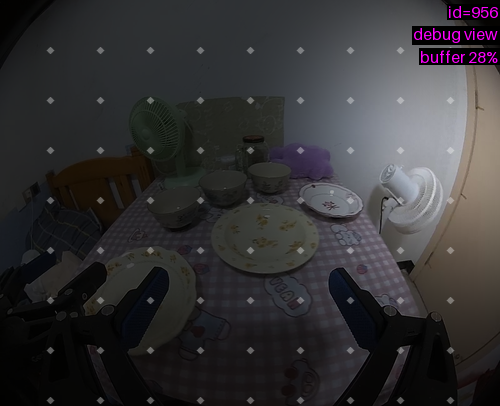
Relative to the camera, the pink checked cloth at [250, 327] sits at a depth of 24 cm.
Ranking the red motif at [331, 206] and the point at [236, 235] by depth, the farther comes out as the red motif at [331, 206].
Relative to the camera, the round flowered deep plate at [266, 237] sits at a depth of 39 cm.
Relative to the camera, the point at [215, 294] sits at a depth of 29 cm.
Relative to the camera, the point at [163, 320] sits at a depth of 23 cm.
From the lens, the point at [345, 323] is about 22 cm away.
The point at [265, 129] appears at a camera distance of 65 cm.
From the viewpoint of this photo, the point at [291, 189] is 57 cm away.
